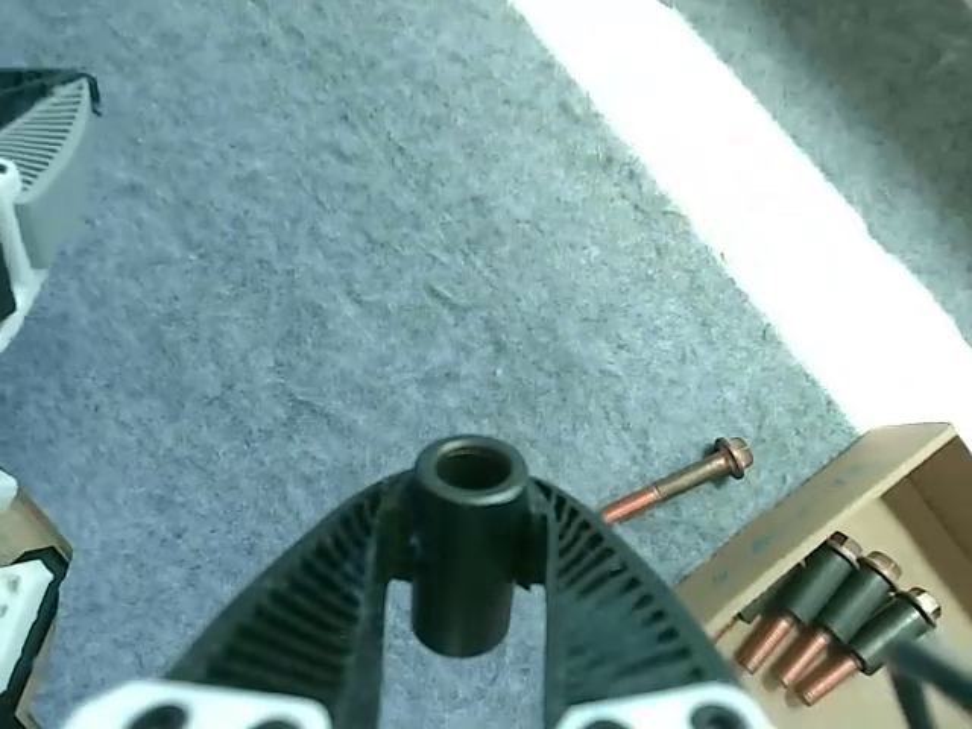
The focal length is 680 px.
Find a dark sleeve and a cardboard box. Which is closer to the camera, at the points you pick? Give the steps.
Dark sleeve: pixel (465, 571), depth: about 11.4 cm
Cardboard box: pixel (851, 471), depth: about 30.2 cm
Depths: 11.4 < 30.2
Answer: dark sleeve
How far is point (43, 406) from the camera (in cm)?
28.7
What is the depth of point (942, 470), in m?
0.305
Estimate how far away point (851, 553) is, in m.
0.303
